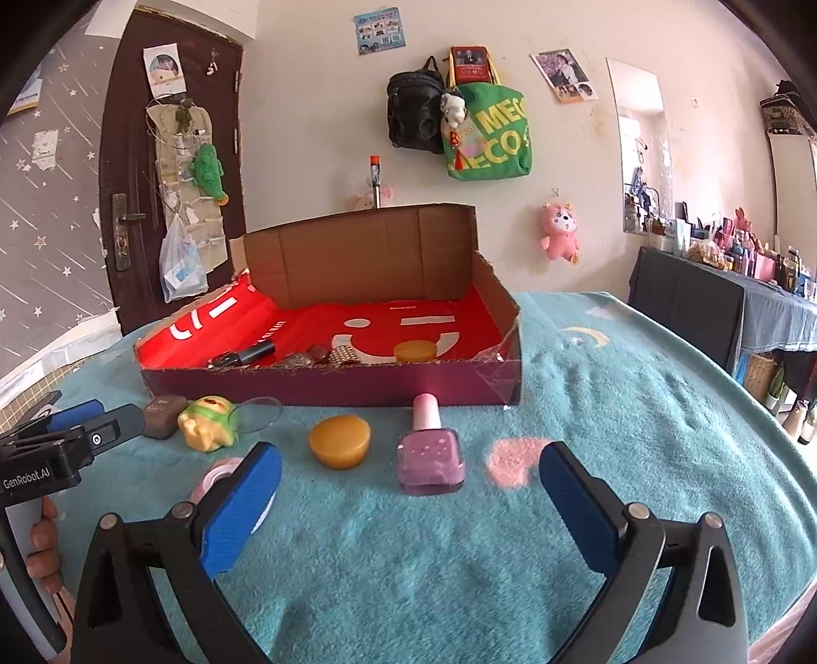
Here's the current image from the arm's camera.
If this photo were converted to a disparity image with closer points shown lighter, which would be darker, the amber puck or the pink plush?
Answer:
The pink plush.
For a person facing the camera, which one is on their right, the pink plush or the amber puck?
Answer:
The amber puck.
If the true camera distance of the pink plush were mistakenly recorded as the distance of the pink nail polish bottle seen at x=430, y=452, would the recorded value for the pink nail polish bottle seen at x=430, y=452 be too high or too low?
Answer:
Too high.
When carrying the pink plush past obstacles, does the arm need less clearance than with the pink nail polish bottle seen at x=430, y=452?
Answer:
No.
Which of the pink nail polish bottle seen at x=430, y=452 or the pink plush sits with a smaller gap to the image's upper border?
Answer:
The pink plush.
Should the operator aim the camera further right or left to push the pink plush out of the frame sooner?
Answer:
Left.
